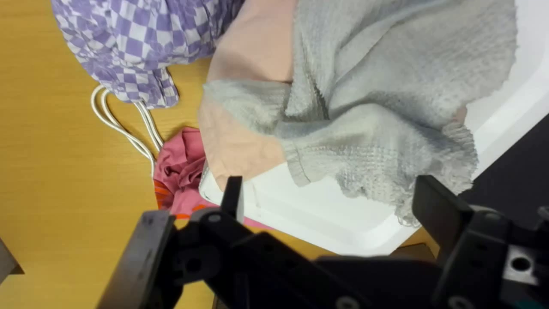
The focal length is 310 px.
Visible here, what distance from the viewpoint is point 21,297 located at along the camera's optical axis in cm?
75.4

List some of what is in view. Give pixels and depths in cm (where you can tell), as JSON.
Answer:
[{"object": "grey cloth", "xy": [386, 86]}, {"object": "smooth peach cloth", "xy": [242, 147], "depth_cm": 33.1}]

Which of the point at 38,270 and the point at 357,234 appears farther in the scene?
the point at 38,270

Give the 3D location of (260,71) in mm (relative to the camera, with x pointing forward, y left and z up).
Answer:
(275, 12, 74)

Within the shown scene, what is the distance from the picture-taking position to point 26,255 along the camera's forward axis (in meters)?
0.673

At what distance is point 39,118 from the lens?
49.8 centimetres

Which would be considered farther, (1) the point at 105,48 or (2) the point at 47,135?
(2) the point at 47,135

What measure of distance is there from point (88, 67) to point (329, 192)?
13.25 inches

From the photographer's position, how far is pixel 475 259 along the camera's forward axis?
0.277ft

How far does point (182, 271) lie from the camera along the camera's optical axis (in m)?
0.102

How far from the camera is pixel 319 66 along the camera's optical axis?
24.0cm

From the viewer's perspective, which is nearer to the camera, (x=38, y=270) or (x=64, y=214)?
(x=64, y=214)

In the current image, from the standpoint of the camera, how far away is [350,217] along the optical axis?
0.390 metres

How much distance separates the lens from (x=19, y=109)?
49.1cm

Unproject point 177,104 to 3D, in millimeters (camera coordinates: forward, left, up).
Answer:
(481, 149, 79)

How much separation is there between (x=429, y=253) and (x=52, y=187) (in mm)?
711

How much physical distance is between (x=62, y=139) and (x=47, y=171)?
0.270ft

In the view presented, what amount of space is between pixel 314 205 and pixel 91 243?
51.8cm
